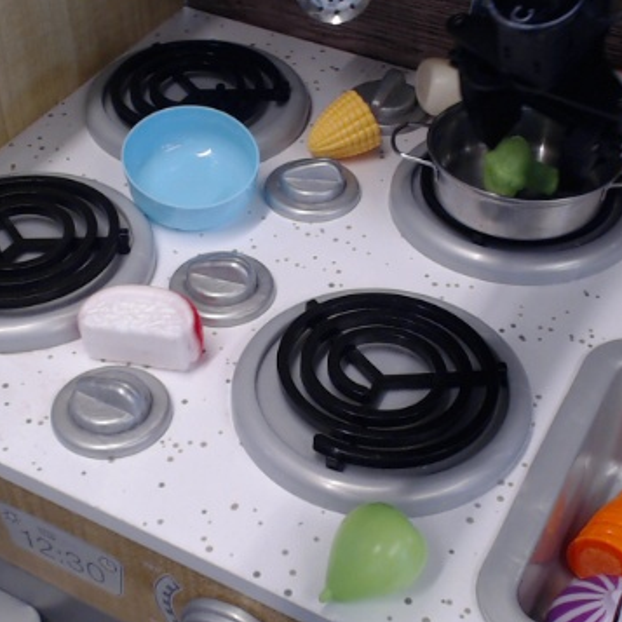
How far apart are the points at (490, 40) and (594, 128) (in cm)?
6.5
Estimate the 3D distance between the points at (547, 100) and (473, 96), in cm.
3.8
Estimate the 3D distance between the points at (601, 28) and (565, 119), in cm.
4.2
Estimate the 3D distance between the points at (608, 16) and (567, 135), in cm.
5.4
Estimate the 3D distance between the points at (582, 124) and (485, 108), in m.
0.06
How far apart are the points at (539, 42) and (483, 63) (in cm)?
5.7
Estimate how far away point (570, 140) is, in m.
0.49
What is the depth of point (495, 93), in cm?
52.5
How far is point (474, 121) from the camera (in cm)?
53.9
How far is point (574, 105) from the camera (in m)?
0.47
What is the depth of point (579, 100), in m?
0.47
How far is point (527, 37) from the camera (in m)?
0.44
